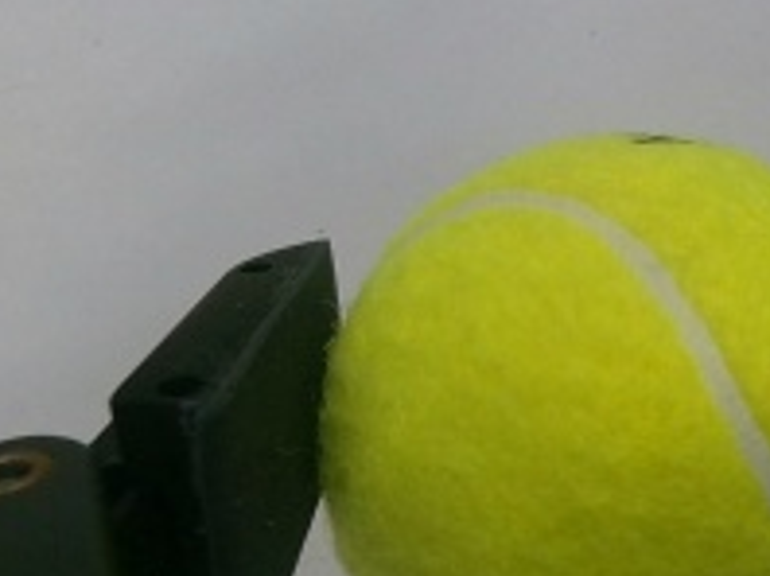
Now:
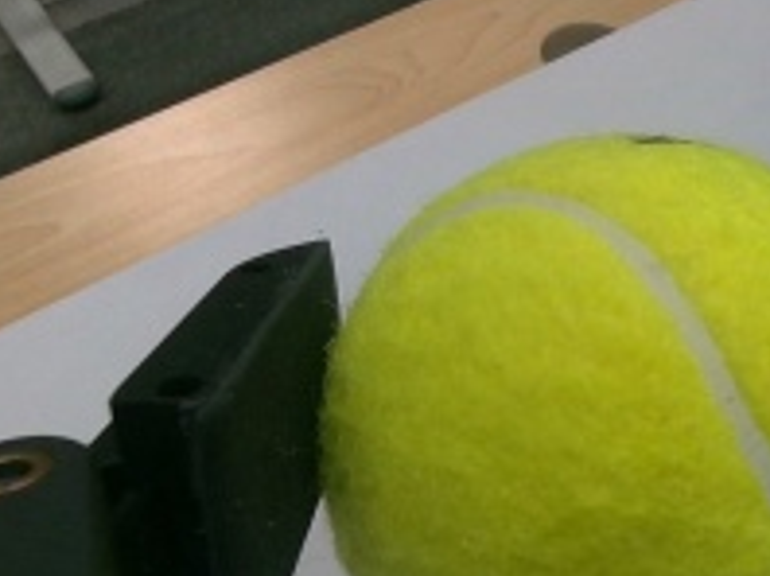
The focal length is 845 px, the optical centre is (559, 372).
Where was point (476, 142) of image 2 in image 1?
out of view
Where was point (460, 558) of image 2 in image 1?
moved
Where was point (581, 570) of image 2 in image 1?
moved
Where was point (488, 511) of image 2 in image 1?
moved
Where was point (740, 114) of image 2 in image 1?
out of view
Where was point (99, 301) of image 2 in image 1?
out of view
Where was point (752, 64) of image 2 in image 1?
out of view
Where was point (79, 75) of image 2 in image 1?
out of view
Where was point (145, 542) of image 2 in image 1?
on the gripper
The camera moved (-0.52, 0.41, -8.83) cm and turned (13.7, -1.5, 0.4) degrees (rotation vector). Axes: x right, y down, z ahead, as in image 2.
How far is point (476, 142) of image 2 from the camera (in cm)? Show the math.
Match in image 1: out of view, so can't triangulate
Depth by eye ~ 35.9 cm
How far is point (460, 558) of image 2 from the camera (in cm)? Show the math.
Match in image 1: it moved, so can't triangulate
Depth by eye ~ 8.2 cm
